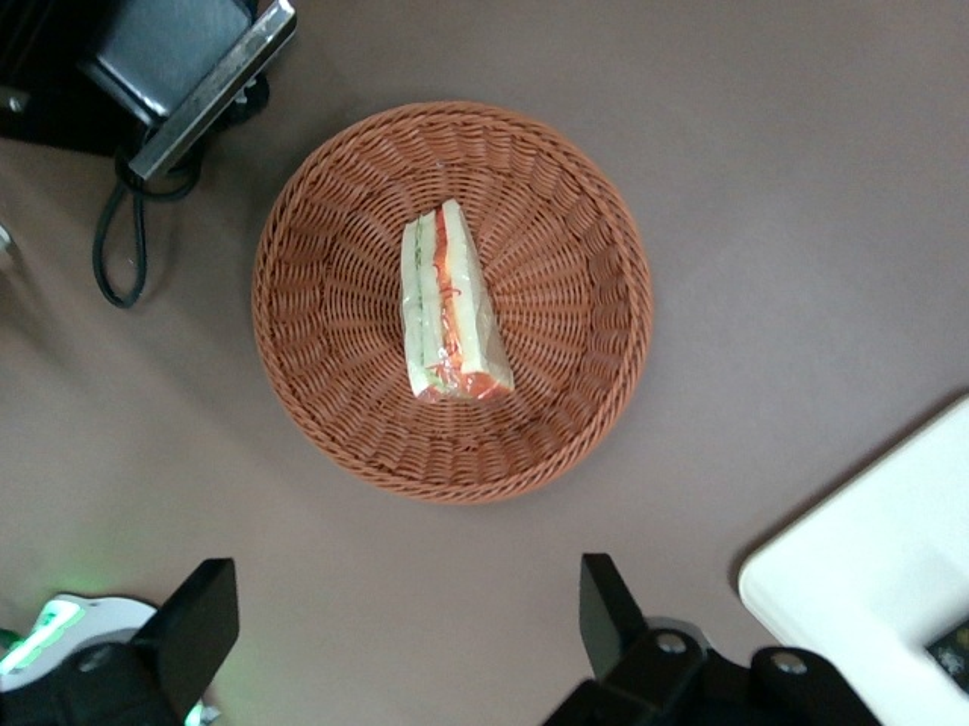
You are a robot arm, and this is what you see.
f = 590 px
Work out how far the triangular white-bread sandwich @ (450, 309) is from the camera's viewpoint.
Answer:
37.6 cm.
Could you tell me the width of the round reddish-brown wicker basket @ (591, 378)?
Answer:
29.2 cm.
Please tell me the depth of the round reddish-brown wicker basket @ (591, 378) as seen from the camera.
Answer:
45.1 cm.
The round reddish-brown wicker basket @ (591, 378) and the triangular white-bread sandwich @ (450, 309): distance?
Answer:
13.5 cm.
